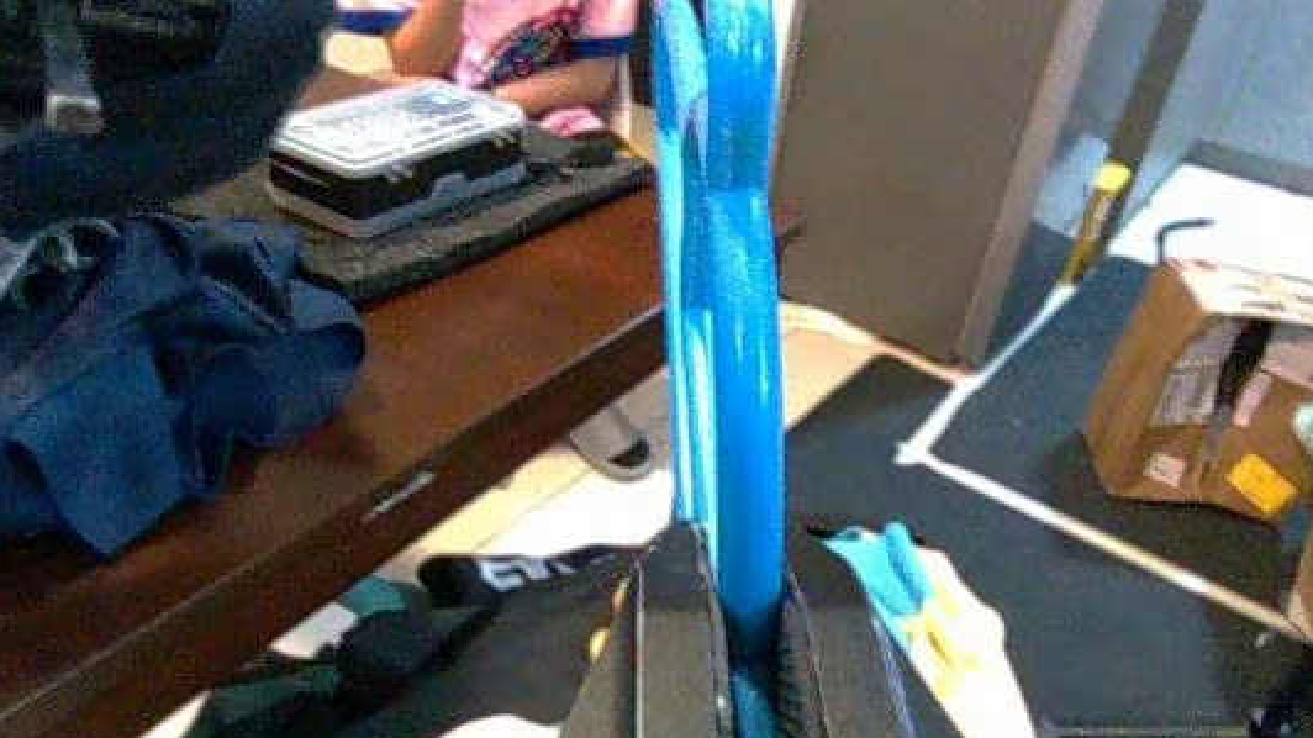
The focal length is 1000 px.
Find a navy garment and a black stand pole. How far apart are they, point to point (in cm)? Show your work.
Navy garment: at (97, 408), depth ~ 36.5 cm
Black stand pole: at (1272, 724), depth ~ 106.2 cm
Gap in the image plane ~ 92.1 cm
Depth gap = 106.2 - 36.5 = 69.7 cm
Distance = sqrt(gap in the image plane**2 + depth gap**2) = sqrt(92.1**2 + 69.7**2) = 115.5 cm
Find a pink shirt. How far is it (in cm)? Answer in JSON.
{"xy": [554, 1], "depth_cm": 136.8}
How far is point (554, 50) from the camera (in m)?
1.404
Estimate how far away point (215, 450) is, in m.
0.414
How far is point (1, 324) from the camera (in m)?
0.376
